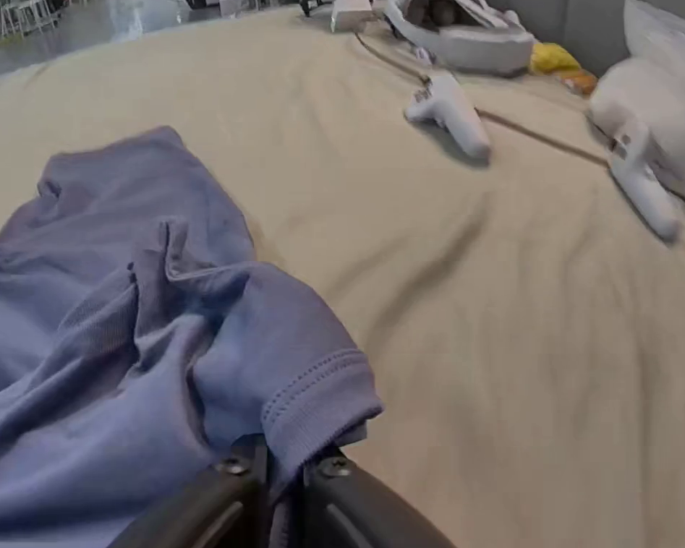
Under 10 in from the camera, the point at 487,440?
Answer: yes
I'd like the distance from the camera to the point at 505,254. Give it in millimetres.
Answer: 277 mm or so.
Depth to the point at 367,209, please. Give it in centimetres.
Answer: Estimated at 30.5 cm.
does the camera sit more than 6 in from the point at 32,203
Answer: yes
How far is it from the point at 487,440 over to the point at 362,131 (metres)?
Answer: approx 0.305 m
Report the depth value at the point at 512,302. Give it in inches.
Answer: The depth is 9.8 in.
